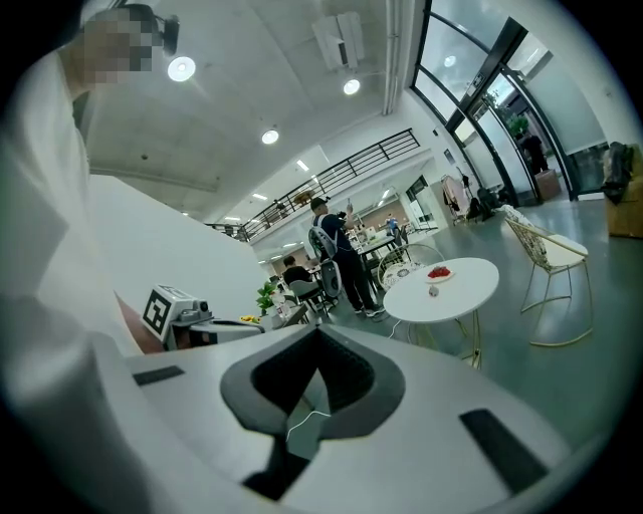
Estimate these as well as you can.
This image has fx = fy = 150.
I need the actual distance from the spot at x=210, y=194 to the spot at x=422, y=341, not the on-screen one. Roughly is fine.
7.2 m
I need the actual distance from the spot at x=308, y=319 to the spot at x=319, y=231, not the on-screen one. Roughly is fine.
1.8 m
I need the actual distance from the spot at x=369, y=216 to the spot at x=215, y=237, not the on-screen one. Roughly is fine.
5.2 m
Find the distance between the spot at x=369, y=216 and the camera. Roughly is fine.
5.7 m
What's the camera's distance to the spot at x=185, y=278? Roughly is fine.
1.8 m
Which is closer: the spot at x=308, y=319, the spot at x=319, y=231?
the spot at x=319, y=231
